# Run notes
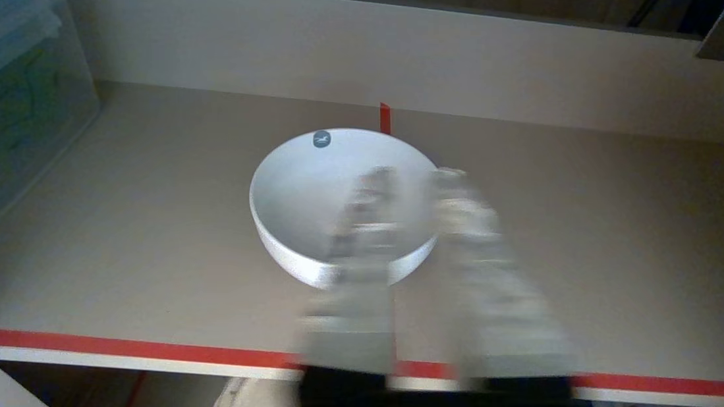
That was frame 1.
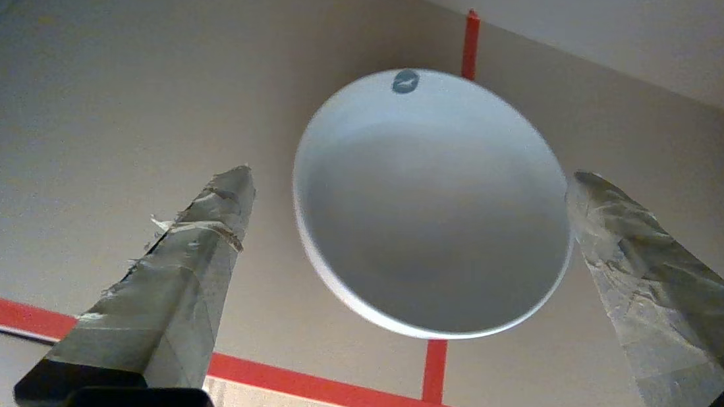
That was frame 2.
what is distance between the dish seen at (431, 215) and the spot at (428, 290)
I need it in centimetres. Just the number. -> 3.7
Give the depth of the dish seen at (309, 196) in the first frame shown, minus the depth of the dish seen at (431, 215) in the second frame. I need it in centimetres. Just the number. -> 7.6
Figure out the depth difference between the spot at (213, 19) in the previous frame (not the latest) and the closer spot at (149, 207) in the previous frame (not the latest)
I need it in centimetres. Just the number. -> 8.7
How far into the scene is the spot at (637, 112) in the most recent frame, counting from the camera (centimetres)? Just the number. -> 29.5
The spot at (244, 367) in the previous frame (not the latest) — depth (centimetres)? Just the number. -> 23.3
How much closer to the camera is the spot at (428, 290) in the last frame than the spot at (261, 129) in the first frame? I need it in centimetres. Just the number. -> 18.3
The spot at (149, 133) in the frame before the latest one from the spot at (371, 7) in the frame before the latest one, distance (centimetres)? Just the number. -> 21.3
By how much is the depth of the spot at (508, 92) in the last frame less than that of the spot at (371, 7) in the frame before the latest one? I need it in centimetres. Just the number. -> 9.1
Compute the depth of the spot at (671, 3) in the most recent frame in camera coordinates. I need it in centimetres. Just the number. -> 26.8
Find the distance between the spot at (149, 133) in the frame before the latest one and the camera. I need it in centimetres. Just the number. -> 35.4
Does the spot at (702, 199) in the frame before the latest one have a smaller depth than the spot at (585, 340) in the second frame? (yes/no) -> no
